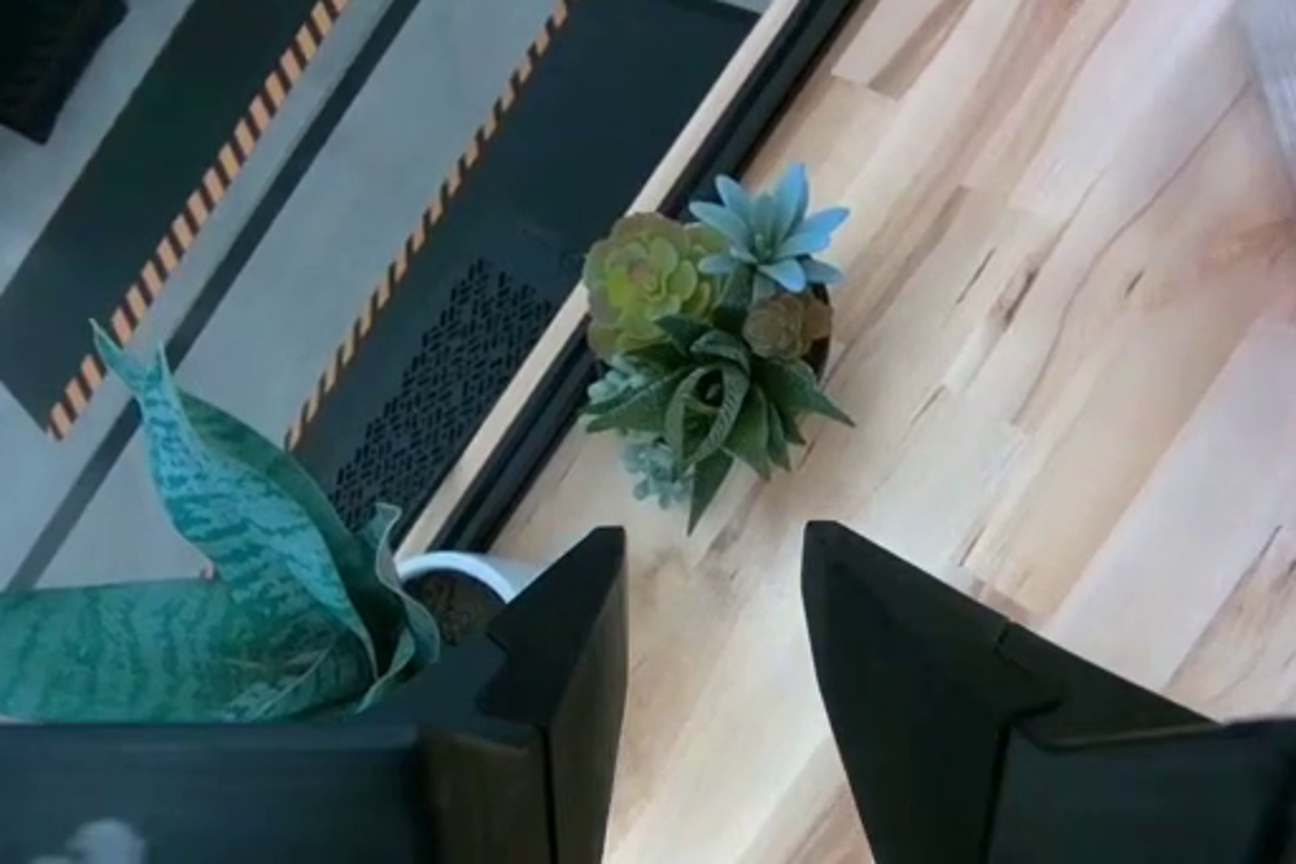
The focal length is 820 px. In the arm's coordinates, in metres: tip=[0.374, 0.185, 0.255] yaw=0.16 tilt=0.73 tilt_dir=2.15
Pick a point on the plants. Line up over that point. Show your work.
Plants: pixel (711, 334)
Going straight down, the gripper lands at: (879, 641)
Error right in the picture: about -0.038 m
Error up in the picture: about 0.099 m
Picture right, in the arm's axes = (cos(yaw), sin(yaw)) = (cos(0.16), sin(0.16)) = (0.987, 0.159)
Picture up, in the arm's axes = (-sin(yaw), cos(yaw)) = (-0.159, 0.987)
Move = error right * picture right + error up * picture up = -0.038 * (0.987, 0.159) + 0.099 * (-0.159, 0.987) = (-0.053, 0.092) m
Goal = tip + move = (0.374, 0.185) + (-0.053, 0.092) = (0.321, 0.277) m
Distance to move = sqrt((-0.053)^2 + 0.092^2) = 0.106 m
Already lined up (within 0.02 m)? 0.106 >= 0.02, so no
